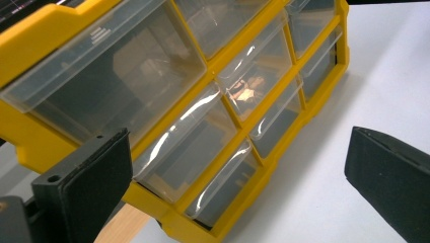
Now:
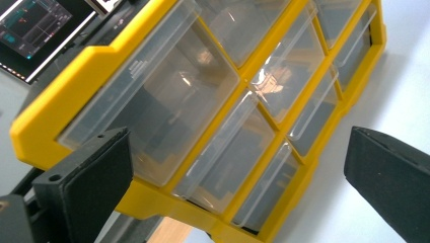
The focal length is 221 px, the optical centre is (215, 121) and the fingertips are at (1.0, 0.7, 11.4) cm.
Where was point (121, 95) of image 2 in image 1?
[78, 59]
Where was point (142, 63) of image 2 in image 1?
[105, 31]
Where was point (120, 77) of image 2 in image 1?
[79, 40]
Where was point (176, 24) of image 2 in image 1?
[147, 0]
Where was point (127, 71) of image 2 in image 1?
[88, 36]
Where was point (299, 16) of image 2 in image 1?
[272, 21]
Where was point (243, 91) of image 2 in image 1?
[210, 83]
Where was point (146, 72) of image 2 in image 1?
[109, 41]
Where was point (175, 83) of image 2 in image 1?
[140, 61]
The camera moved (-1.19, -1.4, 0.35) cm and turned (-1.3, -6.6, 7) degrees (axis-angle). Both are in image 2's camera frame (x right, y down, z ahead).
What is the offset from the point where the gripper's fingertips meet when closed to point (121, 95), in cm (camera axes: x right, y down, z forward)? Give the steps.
Same point in image 1: (78, 59)
Lens distortion: small
Corrected for the turn = (78, 59) rotated by (1.3, 6.6, -7) degrees = (104, 72)
Disparity in y = 72 - 95 = -23 px
Pixels from centre = 72 - 121 = -49 px
Depth = (focal length × move down - pixels from centre × move ahead) / disparity = (221 × (-1.4) - (-49) × 0.35) / (-23) = (-309.4 - (-17.15)) / (-23) = -292.25 / (-23) = 12.7 cm
Right of the camera = (x - centre x) × depth / focal length = (121 - 215) × 12.7 / 221 = -5.4 cm
Down from the camera = (y - centre y) × depth / focal length = (95 - 121) × 12.7 / 221 = -1.5 cm
From the fingertips = (right, down, depth) - fingertips = (-5.4, -1.5, 12.7) - (1.0, 0.7, 11.4) = (-6.4, -2.2, 1.3) cm
Between the fingers? no
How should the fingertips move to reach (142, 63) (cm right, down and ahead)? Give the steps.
Same point in image 1: (105, 31)
Lens distortion: small
Corrected for the turn = (105, 31) rotated by (1.3, 6.6, -7) degrees = (125, 42)
Disparity in y = 42 - 63 = -21 px
Pixels from centre = 42 - 121 = -79 px
Depth = (focal length × move down - pixels from centre × move ahead) / disparity = (221 × (-1.4) - (-79) × 0.35) / (-21) = (-309.4 - (-27.65)) / (-21) = -281.75 / (-21) = 13.4 cm
Right of the camera = (x - centre x) × depth / focal length = (142 - 215) × 13.4 / 221 = -4.4 cm
Down from the camera = (y - centre y) × depth / focal length = (63 - 121) × 13.4 / 221 = -3.5 cm
From the fingertips = (right, down, depth) - fingertips = (-4.4, -3.5, 13.4) - (1.0, 0.7, 11.4) = (-5.4, -4.2, 2.0) cm
Between the fingers? no
